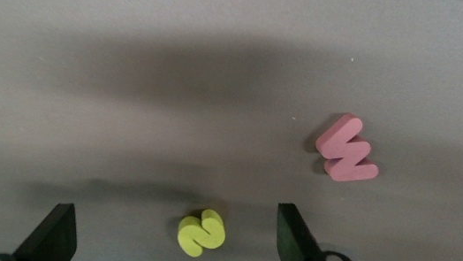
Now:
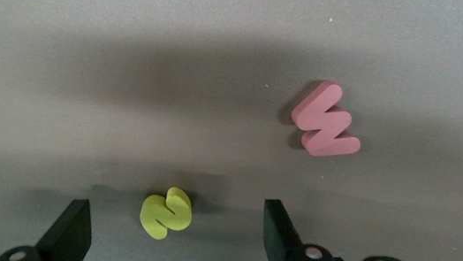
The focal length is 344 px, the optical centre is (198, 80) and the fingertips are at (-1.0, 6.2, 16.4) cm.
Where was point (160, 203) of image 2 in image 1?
[196, 224]
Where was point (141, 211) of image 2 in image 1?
[179, 232]
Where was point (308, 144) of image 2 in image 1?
[331, 171]
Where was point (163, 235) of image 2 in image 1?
[199, 253]
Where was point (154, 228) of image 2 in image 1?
[190, 247]
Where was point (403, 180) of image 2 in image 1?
[417, 202]
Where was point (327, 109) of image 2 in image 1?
[348, 140]
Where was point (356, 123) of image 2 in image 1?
[374, 151]
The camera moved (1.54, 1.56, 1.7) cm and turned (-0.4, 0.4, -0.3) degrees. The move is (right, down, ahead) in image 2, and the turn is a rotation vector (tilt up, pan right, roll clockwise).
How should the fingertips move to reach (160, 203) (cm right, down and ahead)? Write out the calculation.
In image 1: (196, 224)
Lens distortion: small
Without the rotation = (196, 224) rotated by (0.4, -0.4, 0.3) degrees = (193, 221)
Shift in x = 193 - 160 = 33 px
Pixels from centre = 193 - 198 = -5 px
Depth = (focal length * move right - pixels from centre * move ahead) / shift = (344 * 1.54 - (-5) * 1.7) / 33 = (529.76 - (-8.5)) / 33 = 538.26 / 33 = 16.3 cm
Right of the camera = (x - centre x) * depth / focal length = (160 - 198) * 16.3 / 344 = -1.8 cm
Down from the camera = (y - centre y) * depth / focal length = (203 - 80) * 16.3 / 344 = 5.8 cm
From the fingertips = (right, down, depth) - fingertips = (-1.8, 5.8, 16.3) - (-1.0, 6.2, 16.4) = (-0.8, -0.4, -0.1) cm
Would the fingertips close on that exact spot? yes
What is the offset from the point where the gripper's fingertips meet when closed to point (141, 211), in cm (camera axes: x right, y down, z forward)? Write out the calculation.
In image 1: (179, 232)
Lens distortion: small
Without the rotation = (179, 232) rotated by (0.4, -0.4, 0.3) degrees = (176, 229)
Shift in x = 176 - 141 = 35 px
Pixels from centre = 176 - 198 = -22 px
Depth = (focal length * move right - pixels from centre * move ahead) / shift = (344 * 1.54 - (-22) * 1.7) / 35 = (529.76 - (-37.4)) / 35 = 567.16 / 35 = 16.2 cm
Right of the camera = (x - centre x) * depth / focal length = (141 - 198) * 16.2 / 344 = -2.7 cm
Down from the camera = (y - centre y) * depth / focal length = (211 - 80) * 16.2 / 344 = 6.2 cm
From the fingertips = (right, down, depth) - fingertips = (-2.7, 6.2, 16.2) - (-1.0, 6.2, 16.4) = (-1.7, 0.0, -0.2) cm
Would the fingertips close on that exact spot? yes
